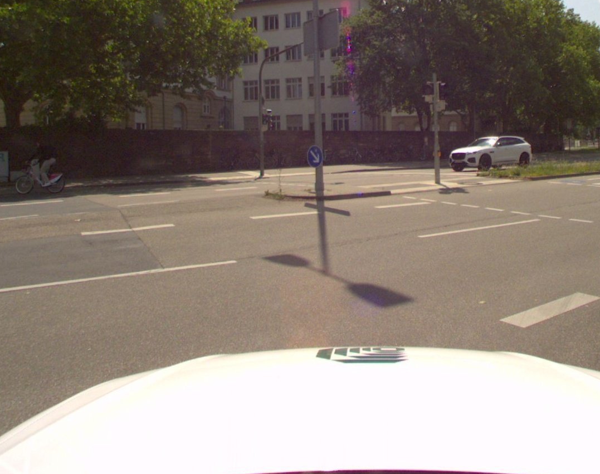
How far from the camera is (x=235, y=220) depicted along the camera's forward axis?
10398 millimetres

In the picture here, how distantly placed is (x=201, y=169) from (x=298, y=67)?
23624 millimetres

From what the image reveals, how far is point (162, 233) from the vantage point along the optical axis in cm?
911

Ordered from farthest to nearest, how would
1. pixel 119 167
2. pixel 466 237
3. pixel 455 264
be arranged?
pixel 119 167 → pixel 466 237 → pixel 455 264

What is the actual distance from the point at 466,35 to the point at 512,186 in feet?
89.6

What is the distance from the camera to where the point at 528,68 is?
128 feet

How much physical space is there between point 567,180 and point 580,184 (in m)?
1.19

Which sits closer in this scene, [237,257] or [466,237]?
[237,257]

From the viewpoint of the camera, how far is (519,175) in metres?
18.0

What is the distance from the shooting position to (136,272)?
6695mm

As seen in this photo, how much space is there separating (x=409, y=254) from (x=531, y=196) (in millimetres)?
7467

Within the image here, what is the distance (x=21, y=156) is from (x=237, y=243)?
20.6m

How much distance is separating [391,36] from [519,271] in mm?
41000

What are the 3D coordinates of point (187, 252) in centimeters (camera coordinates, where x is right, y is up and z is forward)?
(-150, -17, 769)

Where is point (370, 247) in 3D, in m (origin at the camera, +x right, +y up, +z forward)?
(1.02, -0.13, 7.78)

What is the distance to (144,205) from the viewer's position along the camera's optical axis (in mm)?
12957

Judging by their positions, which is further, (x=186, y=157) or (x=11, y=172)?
(x=186, y=157)

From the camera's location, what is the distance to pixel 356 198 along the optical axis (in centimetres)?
1370

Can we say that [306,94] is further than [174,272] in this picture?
Yes

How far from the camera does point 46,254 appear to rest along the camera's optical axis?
25.3 feet

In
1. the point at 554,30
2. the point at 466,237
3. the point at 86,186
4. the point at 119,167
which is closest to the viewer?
the point at 466,237

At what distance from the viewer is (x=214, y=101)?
5036 cm

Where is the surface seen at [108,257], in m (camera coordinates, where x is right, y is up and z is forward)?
(-2.47, -0.21, 7.50)
